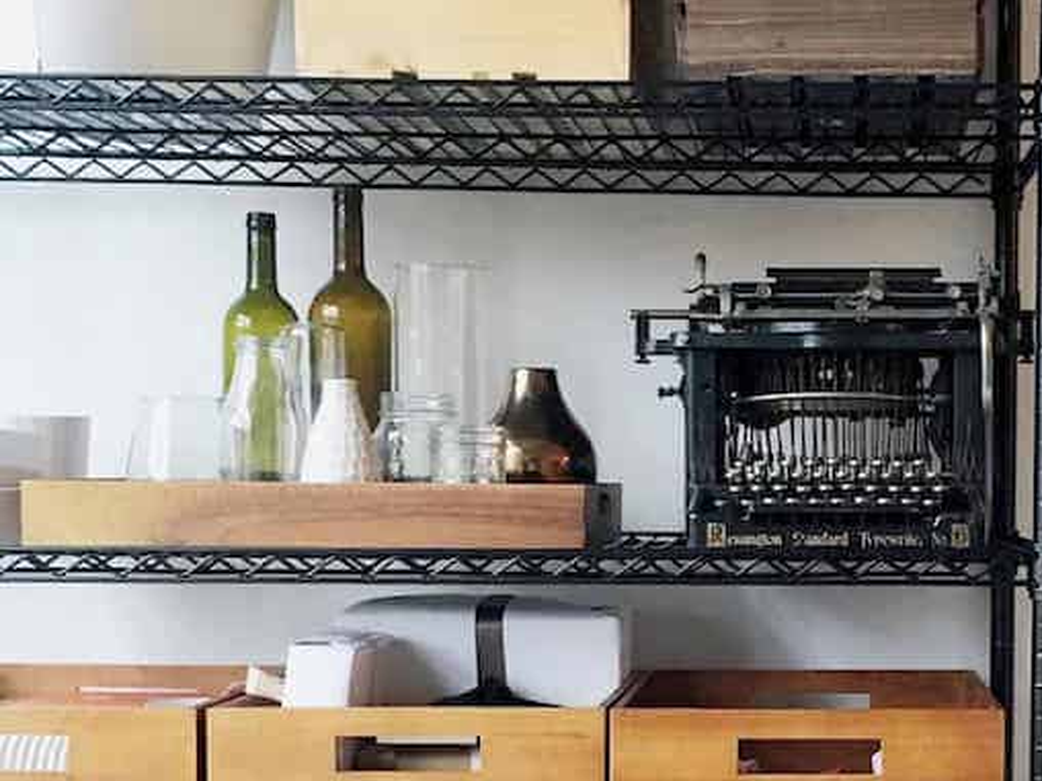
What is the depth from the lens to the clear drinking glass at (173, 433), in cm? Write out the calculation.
Edge pixels: (130, 438), (221, 437)
True size across the view ≈ 8.5 cm
Size in the image = √((221 - 130)² + (438 - 437)²) = 91 px
Focal length ≈ 1770 px
Depth = focal length × true size / size in the image = 1770 × 8.5 / 91 = 165.3 cm
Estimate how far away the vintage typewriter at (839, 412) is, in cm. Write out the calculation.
Edge pixels: (633, 352), (1000, 352)
True size across the view ≈ 31.6 cm
Size in the image = 1000 - 633 = 367 px
Depth = focal length × true size / size in the image = 1770 × 31.6 / 367 = 152.4 cm
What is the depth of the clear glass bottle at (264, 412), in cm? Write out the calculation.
Edge pixels: (264, 336), (264, 481)
True size across the view ≈ 13.4 cm
Size in the image = 481 - 336 = 145 px
Depth = focal length × true size / size in the image = 1770 × 13.4 / 145 = 163.6 cm
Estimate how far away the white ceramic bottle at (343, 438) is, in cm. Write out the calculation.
Edge pixels: (339, 377), (339, 484)
True size across the view ≈ 9.6 cm
Size in the image = 484 - 377 = 107 px
Depth = focal length × true size / size in the image = 1770 × 9.6 / 107 = 158.8 cm
